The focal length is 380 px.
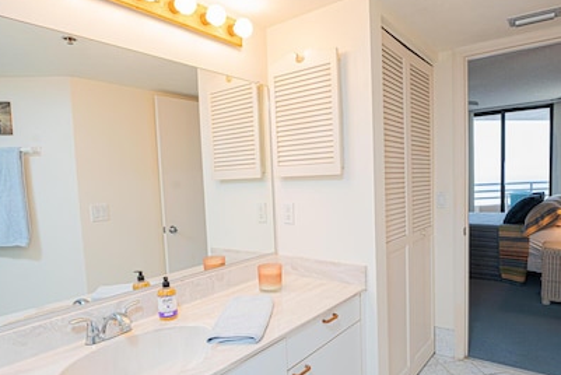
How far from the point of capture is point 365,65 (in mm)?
1735

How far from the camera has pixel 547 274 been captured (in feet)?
10.6

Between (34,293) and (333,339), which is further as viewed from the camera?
(333,339)

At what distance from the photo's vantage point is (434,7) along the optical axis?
188 cm

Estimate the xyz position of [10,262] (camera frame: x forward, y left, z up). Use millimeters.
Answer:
(1292, 864, -248)

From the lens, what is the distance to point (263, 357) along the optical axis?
1.25 meters

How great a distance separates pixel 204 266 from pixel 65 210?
0.65 meters

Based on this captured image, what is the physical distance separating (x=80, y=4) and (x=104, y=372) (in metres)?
1.25

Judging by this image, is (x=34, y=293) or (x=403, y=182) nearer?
(x=34, y=293)

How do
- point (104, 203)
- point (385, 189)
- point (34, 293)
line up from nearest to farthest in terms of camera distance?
1. point (34, 293)
2. point (104, 203)
3. point (385, 189)

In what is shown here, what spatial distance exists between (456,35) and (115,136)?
6.51 feet

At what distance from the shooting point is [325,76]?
181 centimetres

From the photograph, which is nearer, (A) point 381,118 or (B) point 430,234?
(A) point 381,118

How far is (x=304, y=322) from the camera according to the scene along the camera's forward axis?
141 cm

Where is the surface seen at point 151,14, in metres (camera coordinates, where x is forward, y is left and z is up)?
(1.60, 0.50, 0.68)

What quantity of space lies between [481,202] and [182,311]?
6.80 meters

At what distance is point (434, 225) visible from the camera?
2551 millimetres

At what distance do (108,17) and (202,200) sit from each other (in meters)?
0.84

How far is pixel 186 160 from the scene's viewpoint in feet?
6.05

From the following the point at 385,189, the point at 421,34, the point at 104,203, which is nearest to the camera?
the point at 104,203

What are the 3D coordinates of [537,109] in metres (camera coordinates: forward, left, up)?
(6.31, -4.55, 1.36)

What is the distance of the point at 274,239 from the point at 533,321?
2.53 metres

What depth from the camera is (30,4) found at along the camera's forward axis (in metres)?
1.30
